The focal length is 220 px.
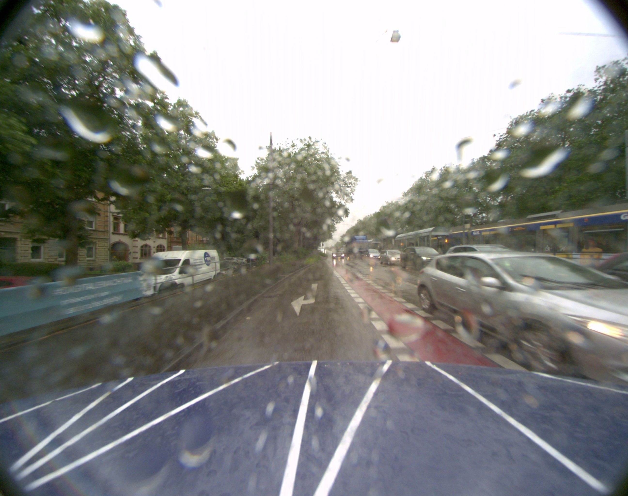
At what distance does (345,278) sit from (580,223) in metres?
11.2

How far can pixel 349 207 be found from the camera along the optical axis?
41491 mm

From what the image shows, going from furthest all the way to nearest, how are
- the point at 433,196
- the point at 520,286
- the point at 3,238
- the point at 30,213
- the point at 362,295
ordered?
the point at 433,196
the point at 3,238
the point at 30,213
the point at 362,295
the point at 520,286

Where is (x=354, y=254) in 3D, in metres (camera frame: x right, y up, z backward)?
(6.46, -0.74, -36.15)

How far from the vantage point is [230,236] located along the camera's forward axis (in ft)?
98.4

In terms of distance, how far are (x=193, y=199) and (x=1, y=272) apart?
40.5 ft

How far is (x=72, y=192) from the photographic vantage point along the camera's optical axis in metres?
12.3

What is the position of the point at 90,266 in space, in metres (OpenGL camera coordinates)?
(-26.72, -1.89, -26.17)

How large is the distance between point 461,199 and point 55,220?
49.5 metres

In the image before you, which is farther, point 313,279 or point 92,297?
point 313,279

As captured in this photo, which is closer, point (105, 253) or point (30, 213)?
point (30, 213)

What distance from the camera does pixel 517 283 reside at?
3.92 meters

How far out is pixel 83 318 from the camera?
4.44 m

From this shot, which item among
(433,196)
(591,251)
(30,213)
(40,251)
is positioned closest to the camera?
(591,251)

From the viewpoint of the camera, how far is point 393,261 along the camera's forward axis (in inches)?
765

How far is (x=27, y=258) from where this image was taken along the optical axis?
67.0ft

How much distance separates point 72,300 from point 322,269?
1532 centimetres

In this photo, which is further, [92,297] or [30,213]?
[30,213]

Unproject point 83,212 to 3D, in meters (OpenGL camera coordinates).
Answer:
(-16.48, 2.69, -15.69)

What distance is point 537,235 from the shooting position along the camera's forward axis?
12.3 m

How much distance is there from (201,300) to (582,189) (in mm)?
35453

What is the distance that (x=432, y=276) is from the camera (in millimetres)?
5082

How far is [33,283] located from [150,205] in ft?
19.5
